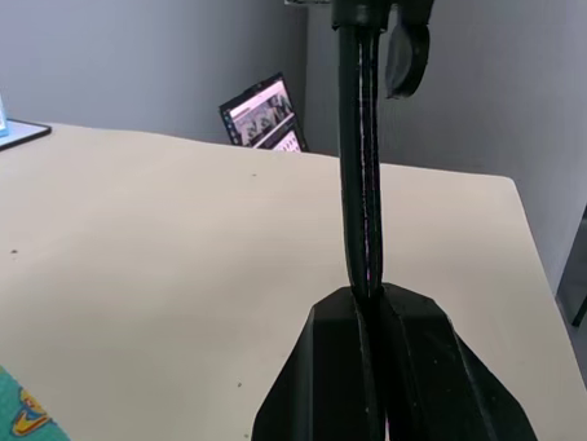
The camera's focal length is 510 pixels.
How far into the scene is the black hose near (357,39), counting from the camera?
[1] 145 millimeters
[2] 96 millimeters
2
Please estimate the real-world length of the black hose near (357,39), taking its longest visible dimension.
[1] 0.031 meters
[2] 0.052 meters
2
